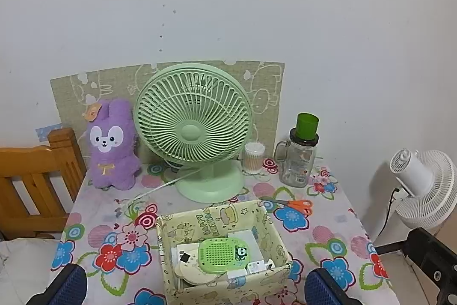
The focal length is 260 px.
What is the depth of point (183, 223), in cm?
47.1
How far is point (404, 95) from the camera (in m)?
0.610
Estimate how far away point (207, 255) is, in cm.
45.2
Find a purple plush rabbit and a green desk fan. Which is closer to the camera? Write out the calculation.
Purple plush rabbit: at (111, 133), depth ≈ 60.0 cm
Green desk fan: at (191, 112), depth ≈ 42.0 cm
Compare the depths: 42.0 < 60.0
Closer to the camera: green desk fan
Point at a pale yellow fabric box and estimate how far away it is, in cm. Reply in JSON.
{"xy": [191, 226], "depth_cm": 48.0}
